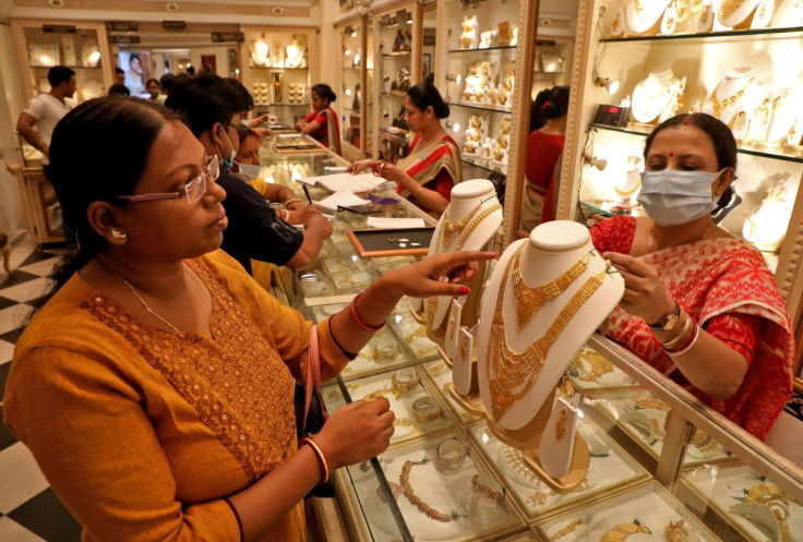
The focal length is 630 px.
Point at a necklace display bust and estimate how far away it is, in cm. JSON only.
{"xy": [544, 323], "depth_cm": 75.6}
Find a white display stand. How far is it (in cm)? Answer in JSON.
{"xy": [464, 238], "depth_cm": 98.9}
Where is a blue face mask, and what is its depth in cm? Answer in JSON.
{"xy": [676, 195], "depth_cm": 101.8}
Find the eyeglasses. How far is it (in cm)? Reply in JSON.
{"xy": [189, 188], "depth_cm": 69.7}
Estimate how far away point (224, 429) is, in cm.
70.4
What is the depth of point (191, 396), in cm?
68.6
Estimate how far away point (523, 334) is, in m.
0.780
